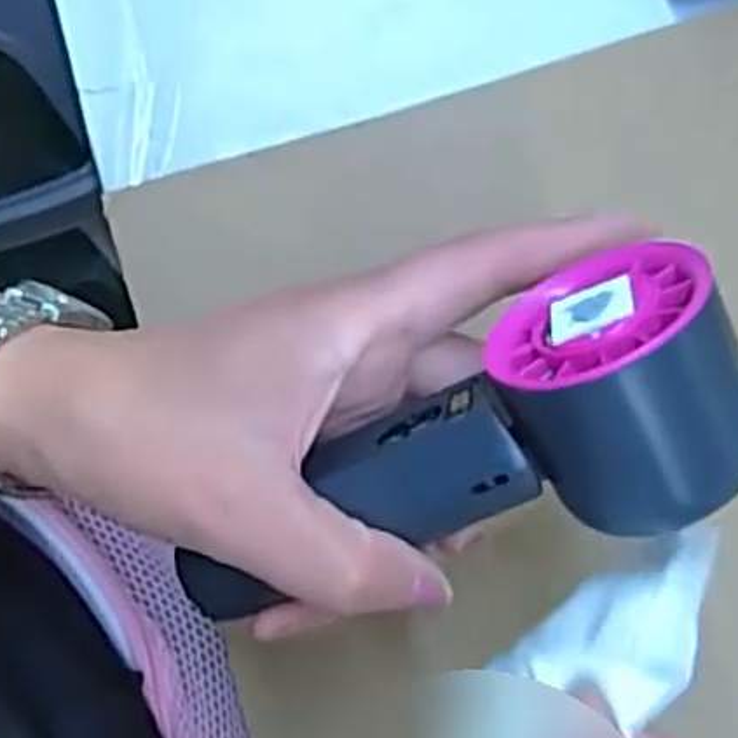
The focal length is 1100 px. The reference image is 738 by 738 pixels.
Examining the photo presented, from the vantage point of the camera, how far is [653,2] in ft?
1.428

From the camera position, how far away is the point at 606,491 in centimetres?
26.3

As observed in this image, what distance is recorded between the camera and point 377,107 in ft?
1.414

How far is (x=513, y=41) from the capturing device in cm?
43.7

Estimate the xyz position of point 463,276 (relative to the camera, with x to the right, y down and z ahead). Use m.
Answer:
(0.025, -0.024, 0.285)

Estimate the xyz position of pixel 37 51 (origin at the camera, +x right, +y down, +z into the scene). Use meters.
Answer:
(-0.270, -0.260, 0.950)

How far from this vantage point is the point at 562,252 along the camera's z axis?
29.0 centimetres

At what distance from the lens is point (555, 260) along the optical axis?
11.37 inches

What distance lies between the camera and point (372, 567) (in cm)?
26.2

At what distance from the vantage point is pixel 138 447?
270 millimetres

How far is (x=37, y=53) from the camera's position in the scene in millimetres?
952

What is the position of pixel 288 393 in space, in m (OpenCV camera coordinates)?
(-0.019, 0.006, 0.275)

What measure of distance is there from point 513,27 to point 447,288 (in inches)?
7.75

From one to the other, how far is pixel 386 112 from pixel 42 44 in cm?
60.5

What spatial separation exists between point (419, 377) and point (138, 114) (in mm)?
205

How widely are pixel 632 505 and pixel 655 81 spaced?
0.222 m
